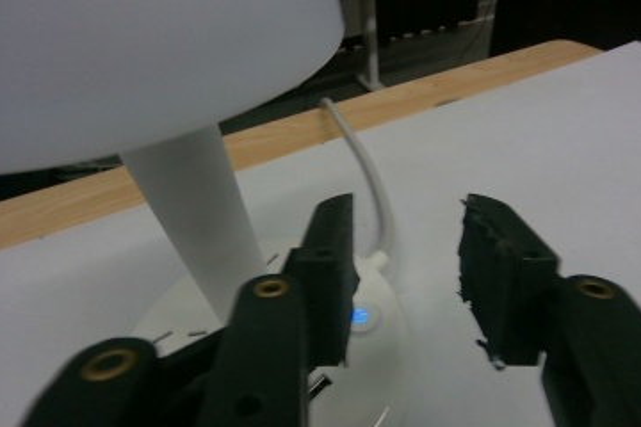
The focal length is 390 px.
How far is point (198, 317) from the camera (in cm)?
16.2
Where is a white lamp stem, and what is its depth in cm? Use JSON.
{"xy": [180, 171], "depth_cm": 9.1}
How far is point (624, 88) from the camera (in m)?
0.367
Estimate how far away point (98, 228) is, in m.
0.250
